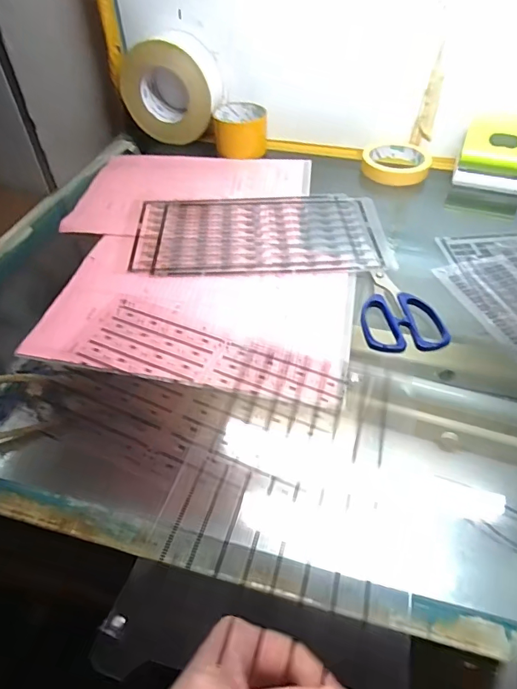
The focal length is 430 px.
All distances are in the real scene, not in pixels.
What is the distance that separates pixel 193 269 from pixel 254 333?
0.124 metres

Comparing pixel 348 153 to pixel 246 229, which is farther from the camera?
pixel 348 153

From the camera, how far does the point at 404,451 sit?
0.508 meters

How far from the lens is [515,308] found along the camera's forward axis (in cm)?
44.1

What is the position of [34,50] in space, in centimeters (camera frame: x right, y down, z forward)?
(-39.4, -51.7, 76.3)

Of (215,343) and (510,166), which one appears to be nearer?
(215,343)

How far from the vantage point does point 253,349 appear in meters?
0.404

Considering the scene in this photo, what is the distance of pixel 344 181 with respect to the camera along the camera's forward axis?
0.660 meters

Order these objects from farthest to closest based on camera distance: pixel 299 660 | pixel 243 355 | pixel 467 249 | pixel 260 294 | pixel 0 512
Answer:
pixel 467 249, pixel 260 294, pixel 243 355, pixel 0 512, pixel 299 660

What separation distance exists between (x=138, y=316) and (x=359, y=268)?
0.243 m

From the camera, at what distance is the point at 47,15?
717 mm

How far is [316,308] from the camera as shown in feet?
1.444

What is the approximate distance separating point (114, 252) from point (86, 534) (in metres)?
0.319

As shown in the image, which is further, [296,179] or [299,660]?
[296,179]

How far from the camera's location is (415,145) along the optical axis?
0.659 m

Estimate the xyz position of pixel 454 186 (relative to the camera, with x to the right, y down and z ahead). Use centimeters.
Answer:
(28.8, -23.2, 63.6)

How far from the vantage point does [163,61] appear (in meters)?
0.626

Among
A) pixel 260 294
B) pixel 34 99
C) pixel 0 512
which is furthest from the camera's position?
pixel 34 99

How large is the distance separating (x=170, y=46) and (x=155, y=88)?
0.292ft

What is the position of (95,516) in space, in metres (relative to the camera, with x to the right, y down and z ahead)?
(-0.115, 0.122, 0.306)

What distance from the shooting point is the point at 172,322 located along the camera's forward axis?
0.431 meters

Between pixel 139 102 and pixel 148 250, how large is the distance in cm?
31.6

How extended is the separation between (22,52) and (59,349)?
0.687m
